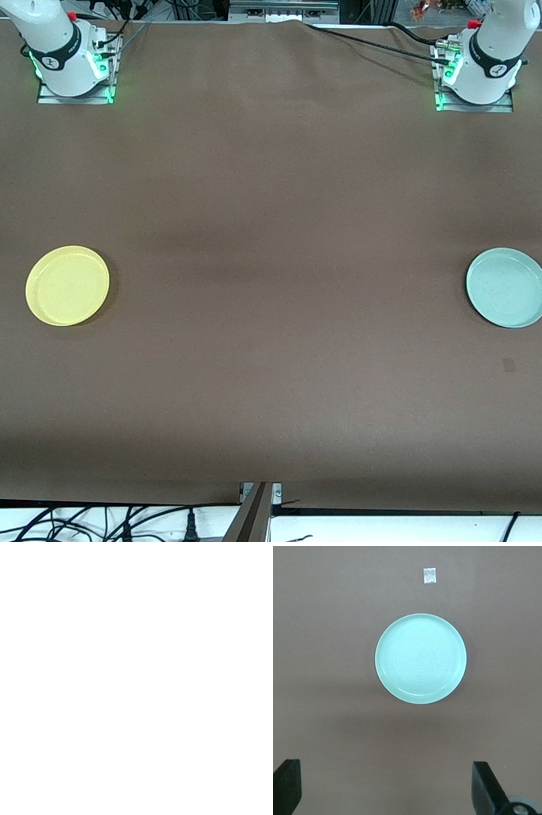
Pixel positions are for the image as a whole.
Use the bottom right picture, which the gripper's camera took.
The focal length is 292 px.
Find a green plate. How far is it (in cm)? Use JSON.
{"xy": [421, 658], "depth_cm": 60.5}
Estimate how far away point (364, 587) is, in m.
0.587
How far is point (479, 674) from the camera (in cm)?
61.0
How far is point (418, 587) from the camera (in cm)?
58.7
